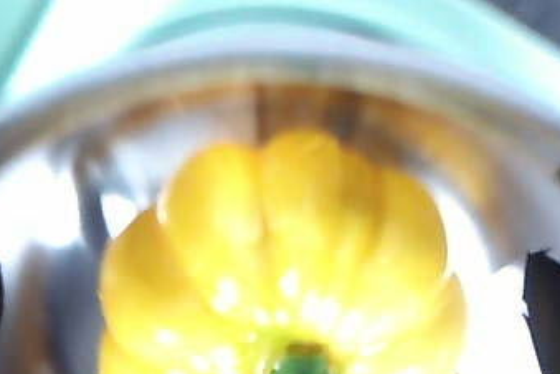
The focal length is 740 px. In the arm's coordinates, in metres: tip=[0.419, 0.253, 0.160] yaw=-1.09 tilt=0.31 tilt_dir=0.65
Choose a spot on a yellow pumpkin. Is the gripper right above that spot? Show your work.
Yellow pumpkin: at (283, 311)
Going straight down, the gripper lands at: (271, 258)
Gap right in the image ~ 0.003 m
Gap up in the image ~ -0.009 m
Image right, in the arm's axes = (cos(yaw), sin(yaw)) = (cos(-1.09), sin(-1.09)) = (0.462, -0.887)
Image up, in the arm's axes = (-sin(yaw), cos(yaw)) = (0.887, 0.462)
Move = gap right * image right + gap up * image up = 0.003 * (0.462, -0.887) + (-0.009) * (0.887, 0.462) = (-0.007, -0.007) m
Target = tip + move = (0.419, 0.253) + (-0.007, -0.007) = (0.412, 0.246) m
Distance to move = sqrt((-0.007)**2 + (-0.007)**2) = 0.010 m
Lined up (within 0.02 m)? 0.010 < 0.02, so yes
